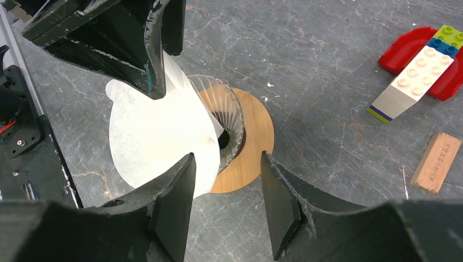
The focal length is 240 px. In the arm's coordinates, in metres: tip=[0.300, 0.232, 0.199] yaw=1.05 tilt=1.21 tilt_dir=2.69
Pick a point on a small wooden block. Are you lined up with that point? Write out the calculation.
Small wooden block: pixel (429, 174)
Where the gripper would land if lowered straight down: (245, 177)
Error right in the picture ~ 0.214 m
Error up in the picture ~ 0.007 m
Picture right, in the arm's axes = (cos(yaw), sin(yaw)) = (cos(1.05), sin(1.05)) = (0.498, 0.867)
Picture up, in the arm's axes = (-sin(yaw), cos(yaw)) = (-0.867, 0.498)
Move = error right * picture right + error up * picture up = 0.214 * (0.498, 0.867) + 0.007 * (-0.867, 0.498) = (0.101, 0.189) m
New position = tip + move = (0.300, 0.232) + (0.101, 0.189) = (0.401, 0.421) m
Distance to move = sqrt(0.101**2 + 0.189**2) = 0.214 m
Lined up (within 0.02 m)? 0.214 >= 0.02, so no
